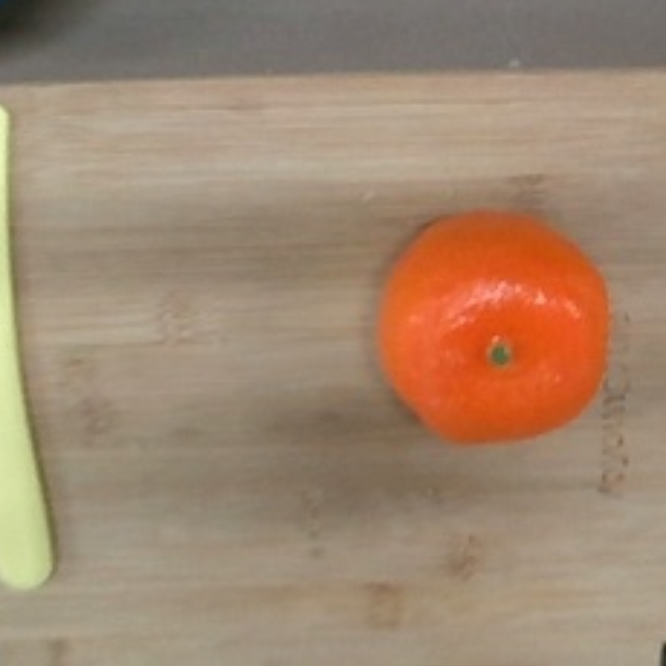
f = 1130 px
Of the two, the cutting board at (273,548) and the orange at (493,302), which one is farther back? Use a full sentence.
In terms of distance to the camera, between the cutting board at (273,548) and the orange at (493,302) the larger belongs to the cutting board.
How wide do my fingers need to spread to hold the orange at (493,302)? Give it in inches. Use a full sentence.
From the image, the width of the orange at (493,302) is estimated at 2.8 inches.
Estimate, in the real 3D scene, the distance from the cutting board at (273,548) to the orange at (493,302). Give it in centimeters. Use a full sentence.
distance from the cutting board at (273,548) to the orange at (493,302) is roughly 14.1 centimeters
